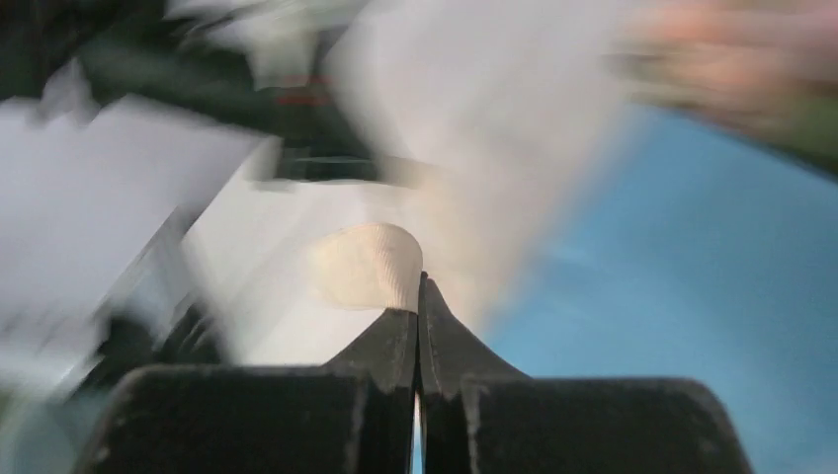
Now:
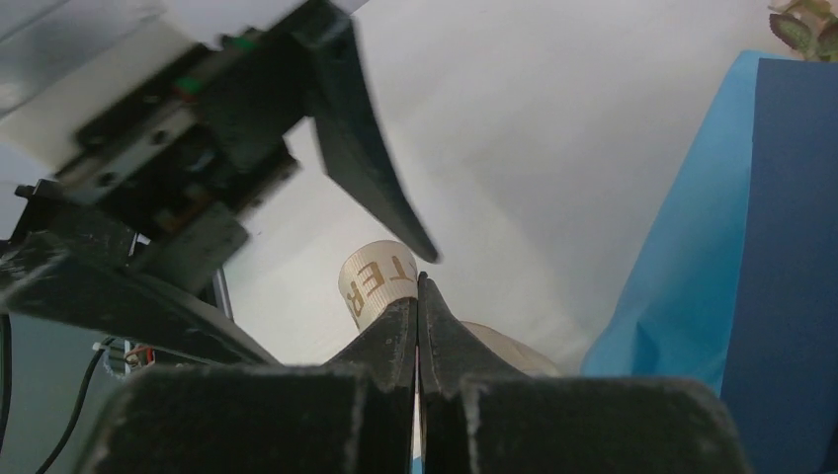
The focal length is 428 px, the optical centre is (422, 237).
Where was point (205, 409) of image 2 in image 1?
on the gripper
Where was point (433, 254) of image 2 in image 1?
moved
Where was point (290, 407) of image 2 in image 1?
on the gripper
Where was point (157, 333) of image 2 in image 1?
moved
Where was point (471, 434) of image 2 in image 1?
on the gripper
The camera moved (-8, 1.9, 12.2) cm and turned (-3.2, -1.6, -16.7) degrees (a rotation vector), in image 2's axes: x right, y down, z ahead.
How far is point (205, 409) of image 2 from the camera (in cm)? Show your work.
In image 1: it moves with the camera, so can't triangulate
Estimated depth: about 3.1 cm
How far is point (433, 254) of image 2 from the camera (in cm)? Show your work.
In image 1: it moved, so can't triangulate
Estimated depth: about 21.3 cm
